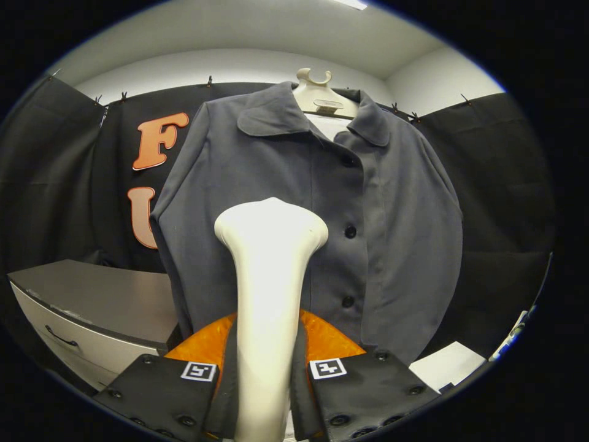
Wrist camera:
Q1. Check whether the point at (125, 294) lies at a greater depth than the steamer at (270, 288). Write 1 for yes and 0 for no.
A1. 1

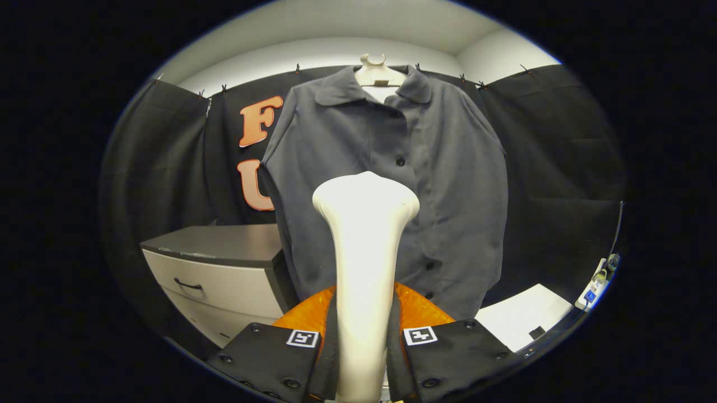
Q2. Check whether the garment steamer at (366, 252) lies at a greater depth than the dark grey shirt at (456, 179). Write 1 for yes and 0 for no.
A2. 0

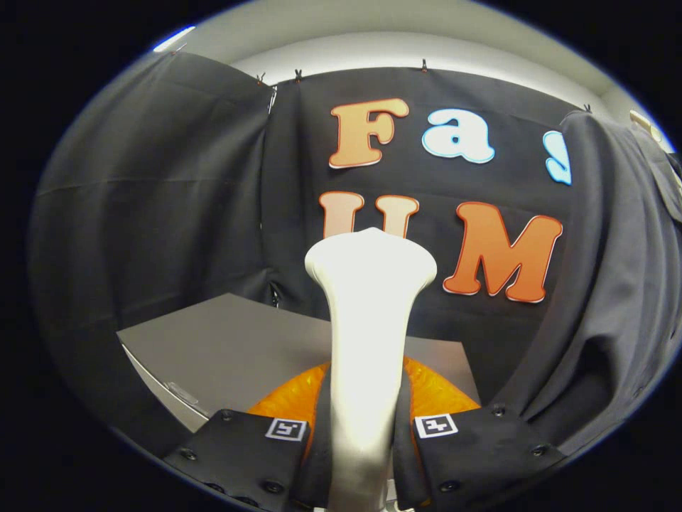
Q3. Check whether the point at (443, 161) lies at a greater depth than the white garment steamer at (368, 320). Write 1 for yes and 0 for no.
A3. 1

